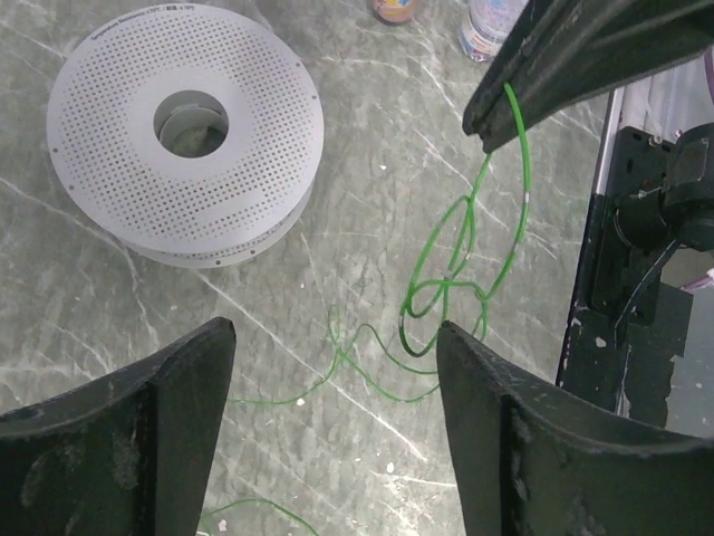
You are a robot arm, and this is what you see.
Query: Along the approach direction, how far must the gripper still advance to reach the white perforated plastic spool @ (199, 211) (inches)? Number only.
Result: 6.8
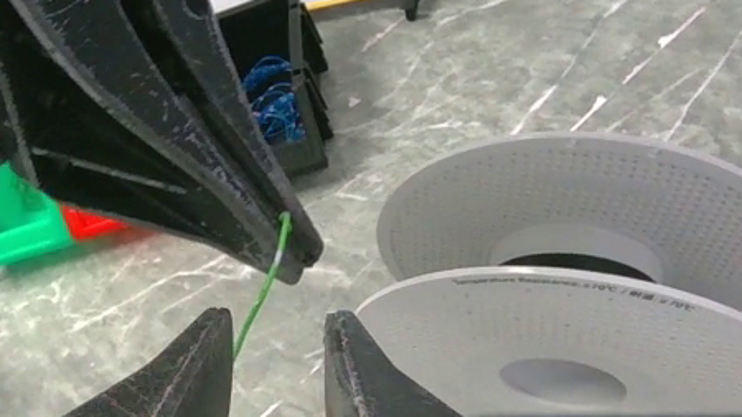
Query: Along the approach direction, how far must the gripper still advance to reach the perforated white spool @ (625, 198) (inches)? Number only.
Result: 4.8
